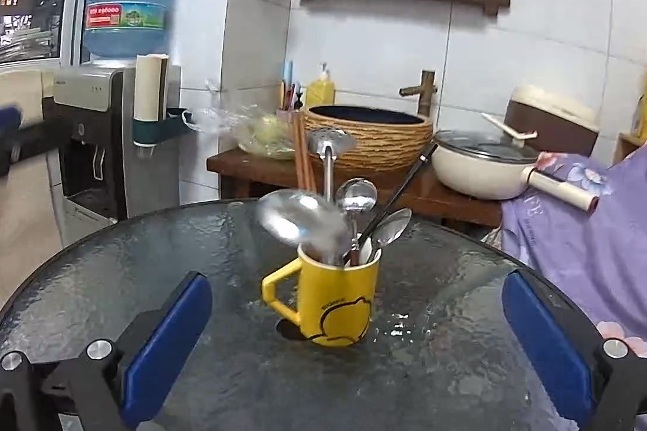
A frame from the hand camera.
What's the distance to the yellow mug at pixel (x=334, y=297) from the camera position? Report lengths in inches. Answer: 13.2 in
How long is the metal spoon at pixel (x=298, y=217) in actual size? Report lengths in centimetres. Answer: 6.4 cm
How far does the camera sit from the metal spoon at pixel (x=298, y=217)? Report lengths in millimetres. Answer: 222 mm
